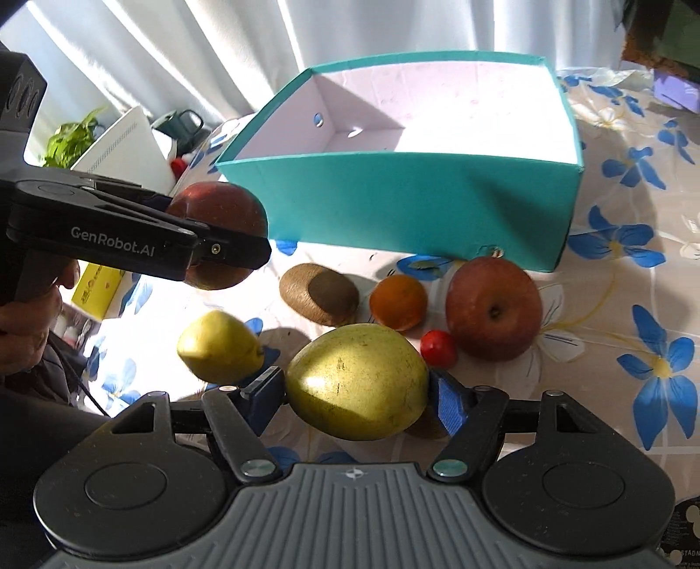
(1) If the yellow fruit seen at 358,384 is tapped gently on its left side as the camera sees it, so it shifts a bit, are the red apple seen at 492,305 and the yellow fruit seen at 358,384 closer together or further apart afterwards?
[A] further apart
[B] closer together
Solution: [B] closer together
(2) Would the red apple seen at 492,305 take up less room on the table than the teal box seen at 453,155?
[A] yes
[B] no
Solution: [A] yes
(3) If a portrait-mode effect kept the foreground crisp and blurred the background, which of the red apple seen at 492,305 or the yellow fruit seen at 358,384 would end up blurrier?
[A] the yellow fruit
[B] the red apple
Solution: [B] the red apple
(4) Lit by the same flash from equal distance, which of the yellow fruit seen at 358,384 or the teal box seen at 453,155 would block less of the light?
[A] the teal box
[B] the yellow fruit
Solution: [B] the yellow fruit
(5) Someone says the red apple seen at 492,305 is farther from the camera than the yellow fruit seen at 358,384. Are they right?
[A] no
[B] yes
Solution: [B] yes
(6) If the red apple seen at 492,305 were packed so it is in the same image column as the yellow fruit seen at 358,384, would that mean pushing it left?
[A] no
[B] yes
Solution: [B] yes
